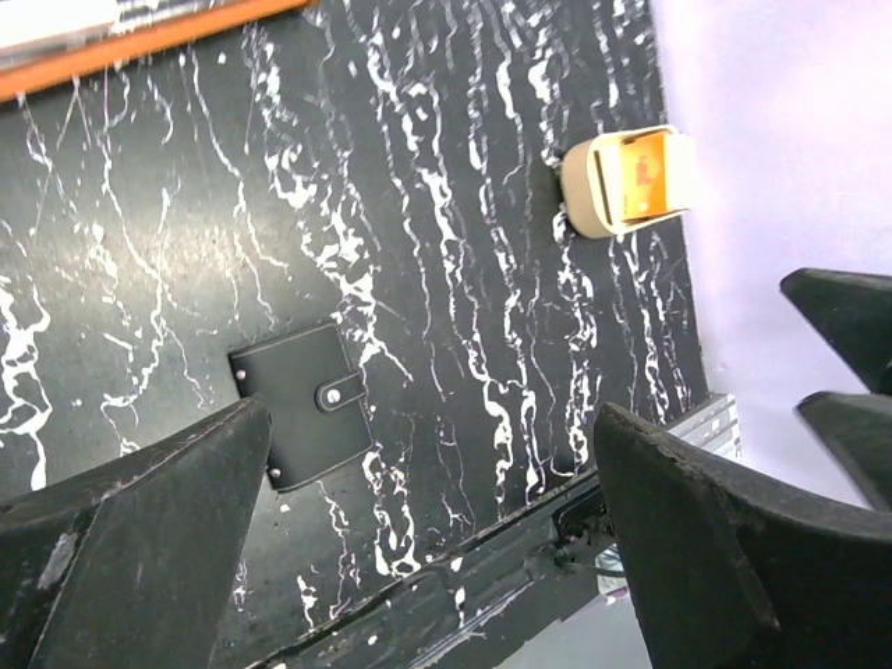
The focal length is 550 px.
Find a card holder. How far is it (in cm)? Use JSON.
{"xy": [308, 386], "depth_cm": 38.6}
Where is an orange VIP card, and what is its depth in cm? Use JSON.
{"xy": [643, 154], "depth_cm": 60.0}
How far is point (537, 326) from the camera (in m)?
0.548
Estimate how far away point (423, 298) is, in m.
0.465
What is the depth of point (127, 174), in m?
0.334
